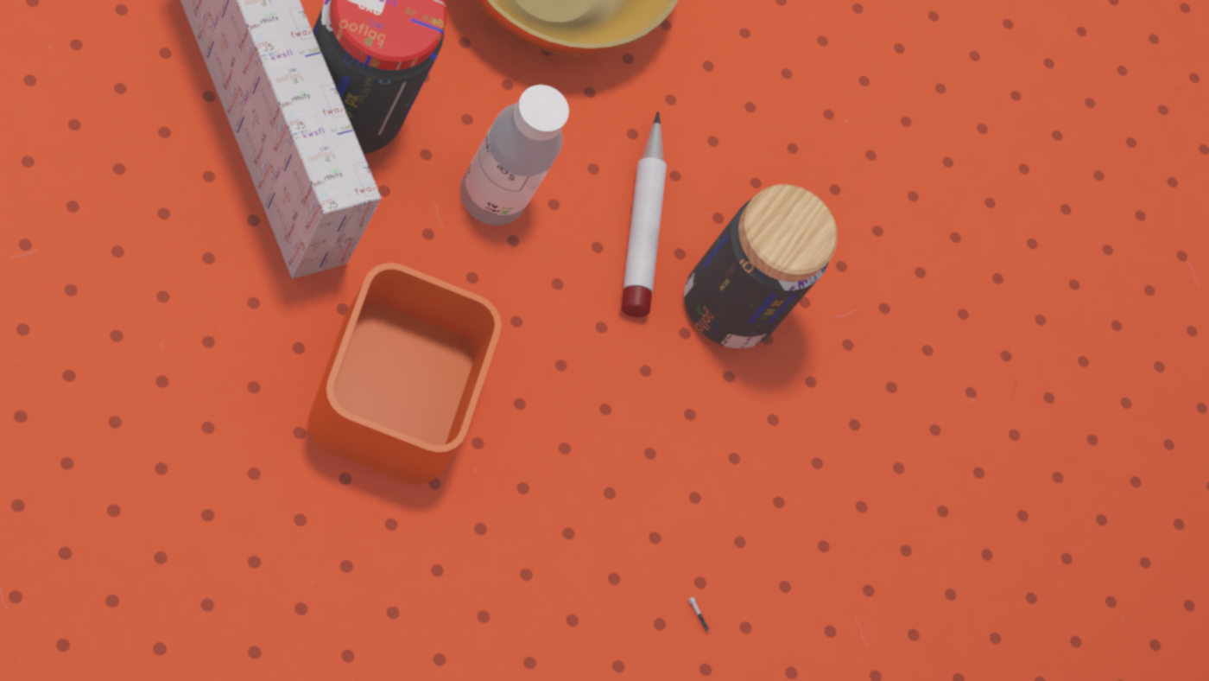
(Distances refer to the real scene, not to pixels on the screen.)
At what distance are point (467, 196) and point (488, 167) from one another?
4.7cm

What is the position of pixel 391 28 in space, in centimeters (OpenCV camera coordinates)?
(-12.3, -18.1, 176.5)

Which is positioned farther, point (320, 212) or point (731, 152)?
point (731, 152)

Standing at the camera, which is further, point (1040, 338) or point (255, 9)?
point (1040, 338)

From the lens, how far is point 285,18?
1.784 metres

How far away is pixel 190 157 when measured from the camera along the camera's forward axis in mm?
1838

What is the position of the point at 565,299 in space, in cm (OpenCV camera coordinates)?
(-2.4, -2.5, 187.4)

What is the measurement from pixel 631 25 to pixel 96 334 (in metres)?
0.403

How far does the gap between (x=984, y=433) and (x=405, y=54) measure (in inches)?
17.72

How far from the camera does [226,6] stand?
180.0 centimetres

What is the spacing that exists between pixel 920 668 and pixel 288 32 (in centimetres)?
53.8

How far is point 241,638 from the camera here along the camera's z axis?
1732 millimetres

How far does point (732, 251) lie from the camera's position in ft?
5.937

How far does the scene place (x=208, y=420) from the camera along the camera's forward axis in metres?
1.777

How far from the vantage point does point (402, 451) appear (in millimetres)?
1761

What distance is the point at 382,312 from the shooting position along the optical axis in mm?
1832

